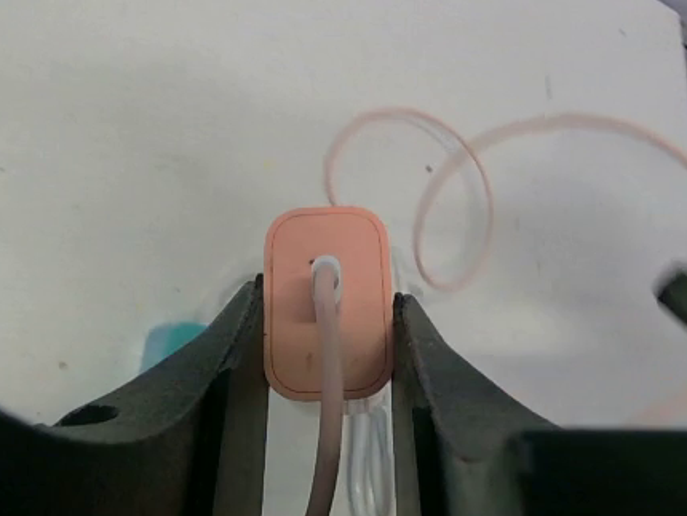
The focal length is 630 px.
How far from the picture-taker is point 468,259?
0.446 meters

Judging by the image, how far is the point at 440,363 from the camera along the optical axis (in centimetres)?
9.8

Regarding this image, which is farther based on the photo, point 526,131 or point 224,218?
point 526,131

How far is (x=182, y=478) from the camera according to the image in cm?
6.6

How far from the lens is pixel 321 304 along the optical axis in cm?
13.0

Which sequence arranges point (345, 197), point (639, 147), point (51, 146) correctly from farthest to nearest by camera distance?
point (639, 147)
point (345, 197)
point (51, 146)

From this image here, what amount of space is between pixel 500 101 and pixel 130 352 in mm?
339

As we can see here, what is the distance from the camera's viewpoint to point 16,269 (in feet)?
0.953

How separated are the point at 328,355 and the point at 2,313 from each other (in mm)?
217

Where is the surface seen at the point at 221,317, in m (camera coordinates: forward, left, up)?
(0.122, 0.023, -0.011)

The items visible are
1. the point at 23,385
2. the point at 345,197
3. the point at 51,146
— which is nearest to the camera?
the point at 23,385

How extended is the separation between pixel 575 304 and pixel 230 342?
17.66 inches

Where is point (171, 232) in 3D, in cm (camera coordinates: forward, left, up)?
(33.3, 9.0, 1.4)

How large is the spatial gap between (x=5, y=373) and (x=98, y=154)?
4.42 inches

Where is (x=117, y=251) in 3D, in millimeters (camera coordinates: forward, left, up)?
(316, 113, 3)

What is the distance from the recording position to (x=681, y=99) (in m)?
0.655

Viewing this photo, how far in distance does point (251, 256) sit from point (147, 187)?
2.65 inches

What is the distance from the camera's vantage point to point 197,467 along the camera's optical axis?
72mm

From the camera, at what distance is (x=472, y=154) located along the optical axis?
0.465m

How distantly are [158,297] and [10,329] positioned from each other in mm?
68

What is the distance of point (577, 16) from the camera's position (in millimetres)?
570

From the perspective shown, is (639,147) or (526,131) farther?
(639,147)

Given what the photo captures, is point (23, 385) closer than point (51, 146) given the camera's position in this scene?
Yes
